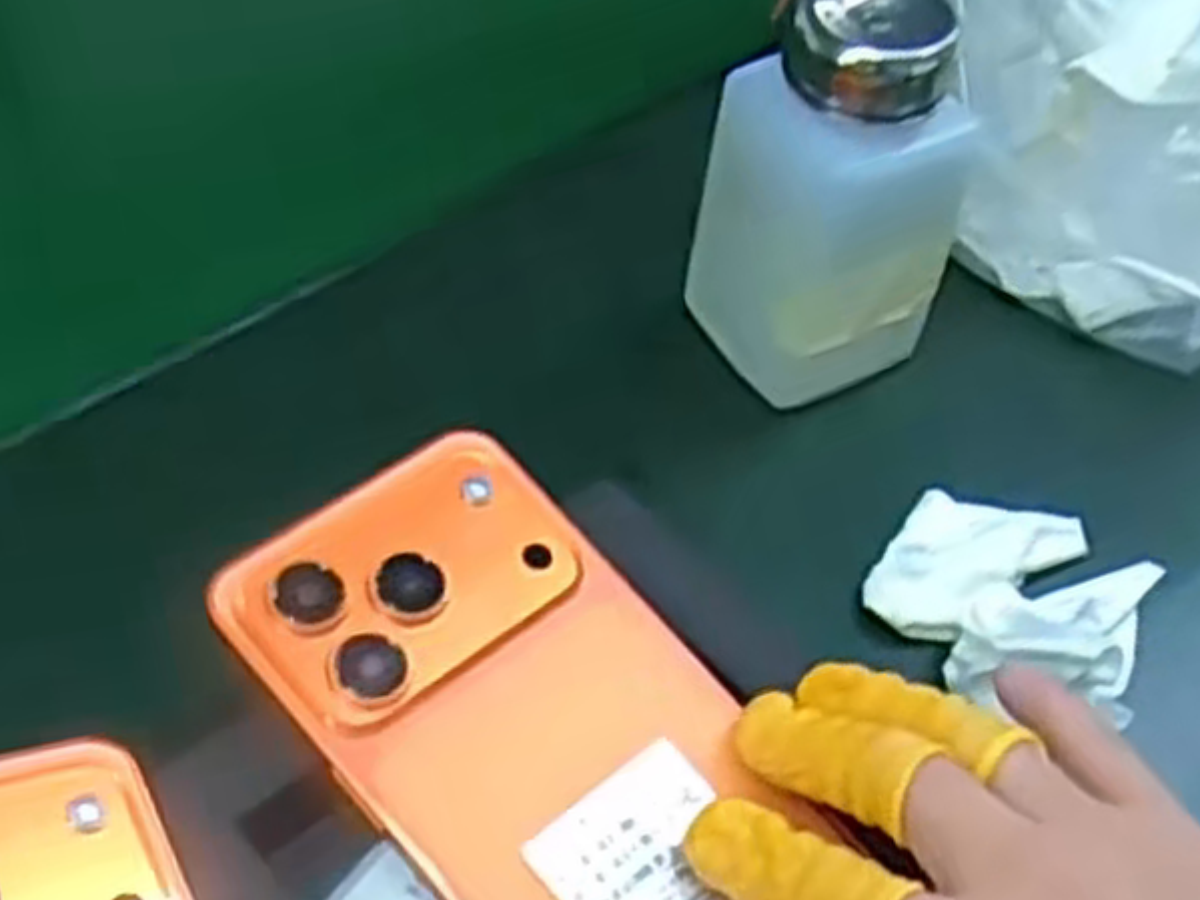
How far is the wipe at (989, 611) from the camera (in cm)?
36.5
